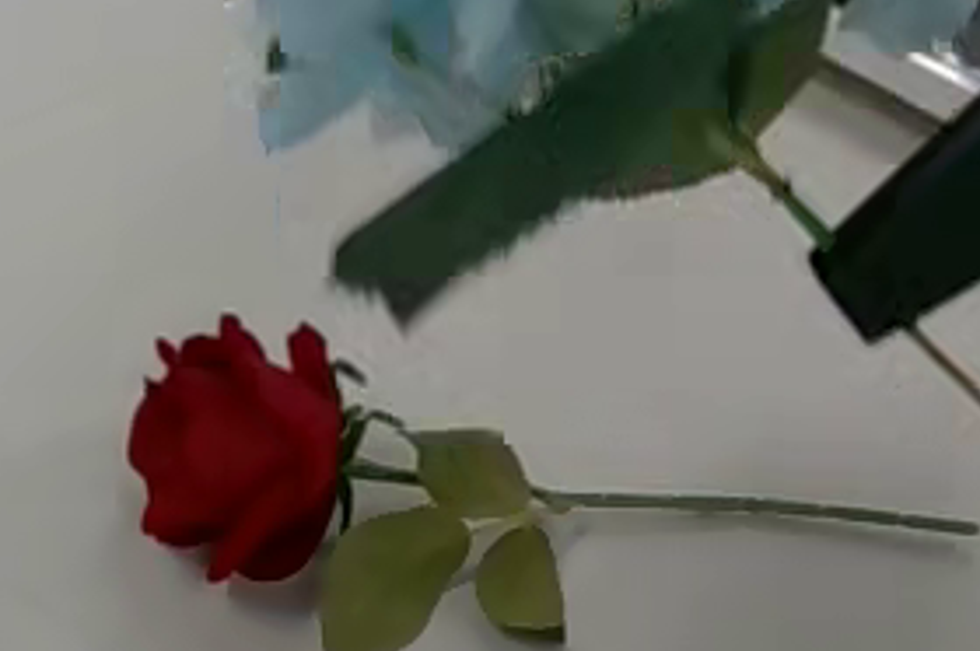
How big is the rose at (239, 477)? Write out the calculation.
Actual size: about 7.8 cm
Edge pixels: (226, 581), (258, 341)
Apparent size = sqrt((258 - 226)^2 + (581 - 341)^2) = 242 px
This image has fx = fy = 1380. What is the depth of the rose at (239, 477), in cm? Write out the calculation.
Distance from the camera = focal length * actual size / apparent size = 1380 * 7.8 / 242 = 44.5 cm
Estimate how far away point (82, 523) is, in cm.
45.6
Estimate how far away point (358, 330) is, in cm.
54.2
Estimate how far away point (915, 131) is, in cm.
72.4
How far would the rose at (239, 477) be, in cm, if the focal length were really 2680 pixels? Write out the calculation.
Distance from the camera = focal length * actual size / apparent size = 2680 * 7.8 / 242 = 86.4 cm
